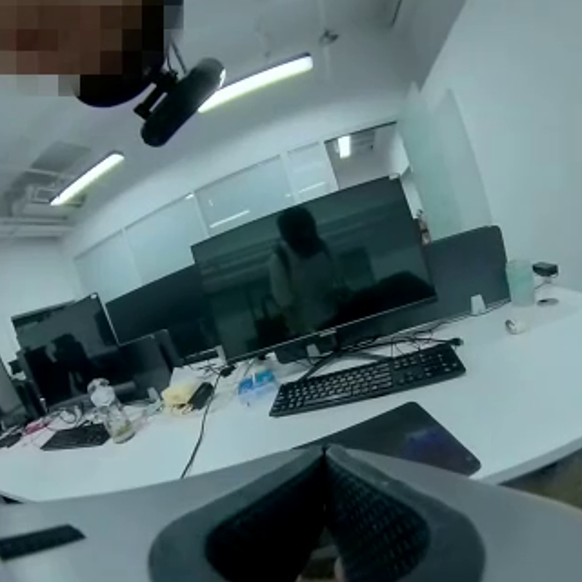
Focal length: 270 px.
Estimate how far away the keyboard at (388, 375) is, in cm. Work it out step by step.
True size ≈ 43.4 cm
Edges: (271, 405), (458, 358)
Size in the image = √((458 − 271)² + (405 − 358)²) = 193 px
Depth = focal length × true size / size in the image = 270 × 43.4 / 193 = 60.7 cm
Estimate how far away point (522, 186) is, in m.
1.513
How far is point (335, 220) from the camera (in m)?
0.693
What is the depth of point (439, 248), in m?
0.767
